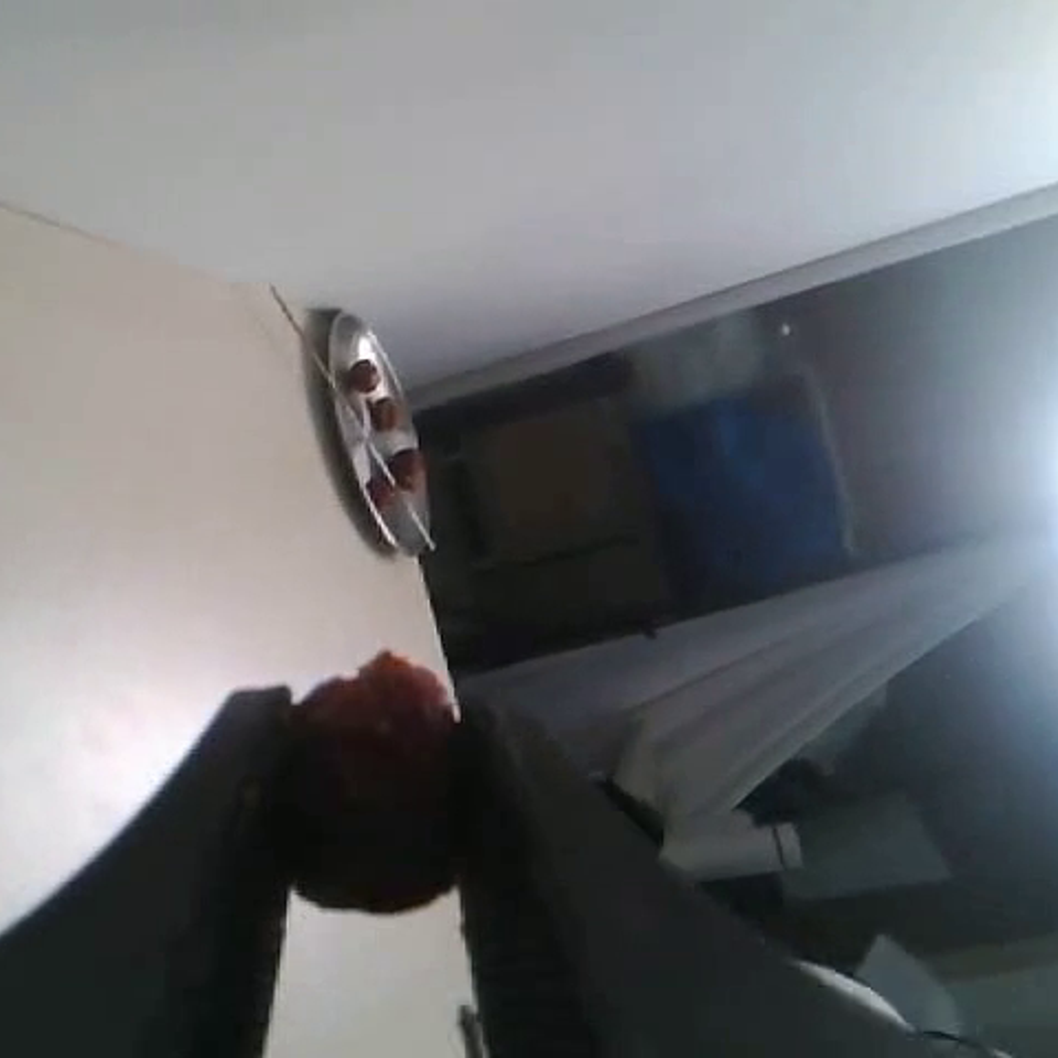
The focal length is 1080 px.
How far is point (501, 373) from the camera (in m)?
1.43
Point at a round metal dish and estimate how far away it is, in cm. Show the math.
Position in the image: (404, 523)
Edges: (342, 313), (414, 554)
Size in pixels = sqrt((414 - 342)**2 + (554 - 313)**2) = 252 px
Physical size ~ 20.1 cm
Depth = focal length * physical size / size in pixels = 1080 * 20.1 / 252 = 86.1 cm
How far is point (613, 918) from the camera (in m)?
0.07
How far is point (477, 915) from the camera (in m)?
0.11
